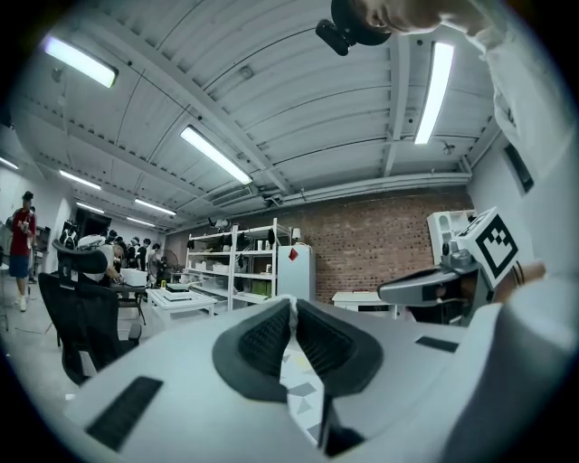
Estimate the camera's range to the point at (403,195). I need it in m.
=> roughly 2.074 m
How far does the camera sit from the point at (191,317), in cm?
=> roughly 113.8 cm
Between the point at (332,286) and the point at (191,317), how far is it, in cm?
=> roughly 215.3 cm
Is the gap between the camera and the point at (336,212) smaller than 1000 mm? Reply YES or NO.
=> NO
